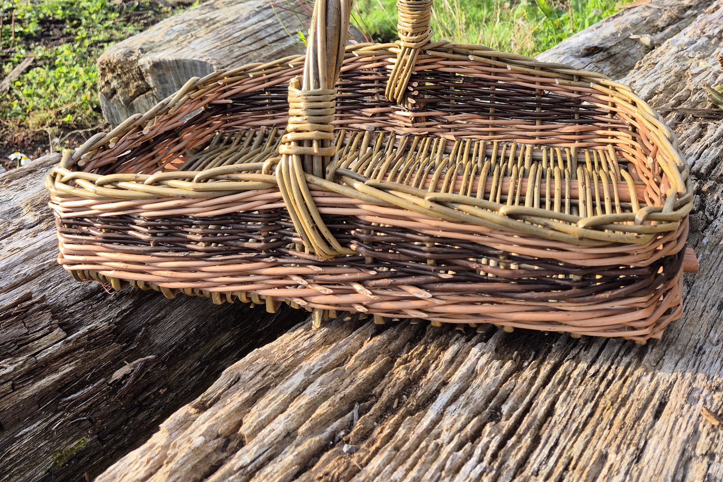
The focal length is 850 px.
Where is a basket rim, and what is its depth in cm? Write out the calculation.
Pixel: (382, 192)
Opposite edges: (63, 154), (684, 170)
Size in the image = √((684 - 63)² + (170 - 154)²) = 621 px
Physical size ≈ 41.0 cm
Distance = focal length × physical size / size in the image = 850 × 41.0 / 621 = 56.1 cm
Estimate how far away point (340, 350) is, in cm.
55.6
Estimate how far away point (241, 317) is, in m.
0.663
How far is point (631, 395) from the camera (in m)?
0.520
